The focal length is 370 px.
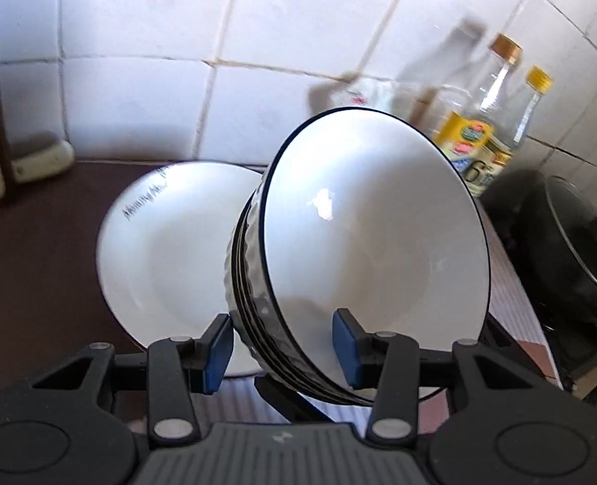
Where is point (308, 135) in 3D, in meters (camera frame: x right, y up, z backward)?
(0.004, 0.043, -0.148)

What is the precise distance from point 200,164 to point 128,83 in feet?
0.365

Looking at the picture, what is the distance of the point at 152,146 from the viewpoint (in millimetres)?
386

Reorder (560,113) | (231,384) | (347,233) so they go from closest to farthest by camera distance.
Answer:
1. (347,233)
2. (231,384)
3. (560,113)

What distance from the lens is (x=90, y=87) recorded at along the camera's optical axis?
30.0 centimetres

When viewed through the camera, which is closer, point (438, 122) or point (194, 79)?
point (194, 79)

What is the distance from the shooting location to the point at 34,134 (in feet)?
1.041

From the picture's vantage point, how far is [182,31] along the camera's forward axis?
285mm

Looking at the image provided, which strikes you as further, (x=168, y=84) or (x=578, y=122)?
(x=578, y=122)

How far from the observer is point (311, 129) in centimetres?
14.7

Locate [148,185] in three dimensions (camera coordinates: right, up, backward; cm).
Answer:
(-13.4, 5.1, -31.5)

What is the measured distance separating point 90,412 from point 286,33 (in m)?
0.342

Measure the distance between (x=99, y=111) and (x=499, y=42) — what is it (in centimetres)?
42.4

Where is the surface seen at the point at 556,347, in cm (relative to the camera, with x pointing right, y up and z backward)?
(47.9, -19.1, -55.2)

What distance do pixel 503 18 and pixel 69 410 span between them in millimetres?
483

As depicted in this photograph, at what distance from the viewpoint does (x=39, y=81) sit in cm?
27.1

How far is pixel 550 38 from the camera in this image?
13.81 inches

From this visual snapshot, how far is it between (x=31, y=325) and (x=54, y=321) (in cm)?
2.2

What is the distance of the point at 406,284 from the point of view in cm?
18.0

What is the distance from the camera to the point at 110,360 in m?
0.083

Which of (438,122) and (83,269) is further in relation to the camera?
(438,122)

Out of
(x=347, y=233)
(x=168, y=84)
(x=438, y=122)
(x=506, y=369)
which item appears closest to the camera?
(x=506, y=369)

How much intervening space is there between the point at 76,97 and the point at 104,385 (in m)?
0.338
